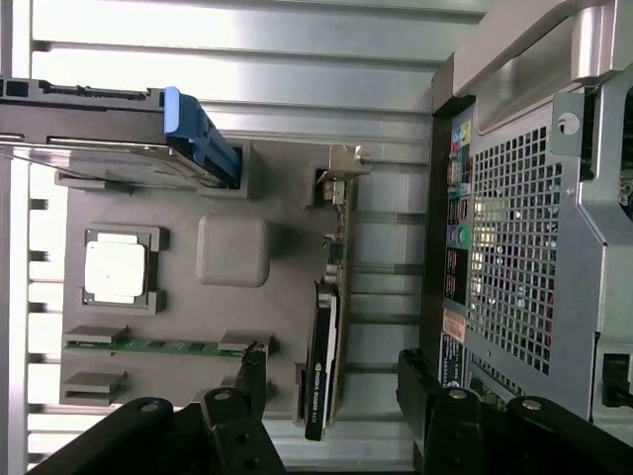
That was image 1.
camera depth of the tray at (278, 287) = 29.8 cm
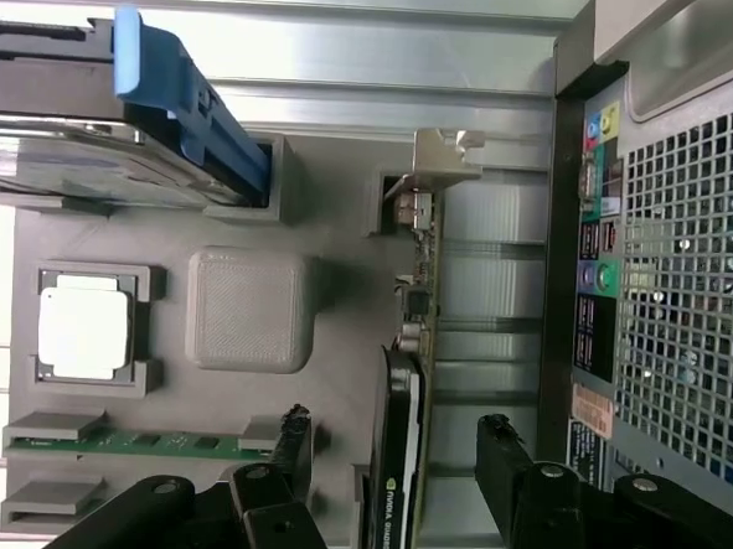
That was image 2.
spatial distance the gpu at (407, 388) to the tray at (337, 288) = 8.6 cm
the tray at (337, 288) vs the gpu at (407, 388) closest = the gpu
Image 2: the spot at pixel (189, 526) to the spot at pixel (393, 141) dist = 20.4 cm
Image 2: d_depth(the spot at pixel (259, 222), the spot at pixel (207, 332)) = 11.7 cm
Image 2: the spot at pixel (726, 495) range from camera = 14.1 cm
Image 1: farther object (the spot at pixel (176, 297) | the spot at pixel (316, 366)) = the spot at pixel (176, 297)
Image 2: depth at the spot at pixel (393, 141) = 25.2 cm
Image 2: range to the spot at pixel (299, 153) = 25.1 cm
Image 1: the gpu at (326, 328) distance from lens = 22.4 cm
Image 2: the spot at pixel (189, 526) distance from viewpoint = 9.1 cm
